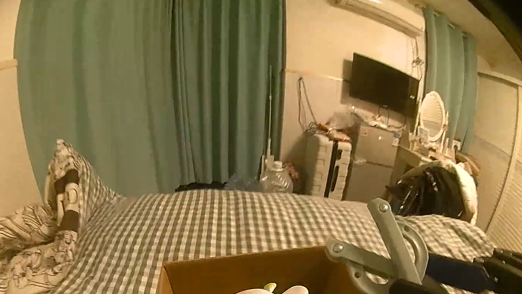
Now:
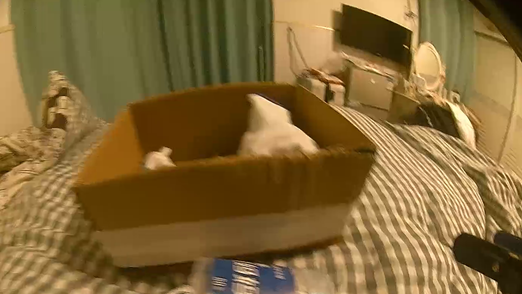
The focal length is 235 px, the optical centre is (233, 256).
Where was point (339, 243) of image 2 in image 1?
out of view
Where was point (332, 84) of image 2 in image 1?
[339, 142]
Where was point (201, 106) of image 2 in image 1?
[245, 272]
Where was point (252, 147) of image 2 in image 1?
out of view
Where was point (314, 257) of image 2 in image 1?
out of view
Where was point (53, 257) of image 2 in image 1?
out of view
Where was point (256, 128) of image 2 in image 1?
out of view
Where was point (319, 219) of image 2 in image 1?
out of view
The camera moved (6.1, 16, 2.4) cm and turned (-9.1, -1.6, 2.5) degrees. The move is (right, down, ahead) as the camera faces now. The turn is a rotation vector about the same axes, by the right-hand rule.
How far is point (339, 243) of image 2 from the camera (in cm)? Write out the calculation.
In image 1: out of view, so can't triangulate
Depth by eye ~ 21.1 cm
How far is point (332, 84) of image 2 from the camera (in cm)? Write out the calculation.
In image 1: (339, 142)
Lens distortion: too large to triangulate
Depth by eye ~ 121.8 cm
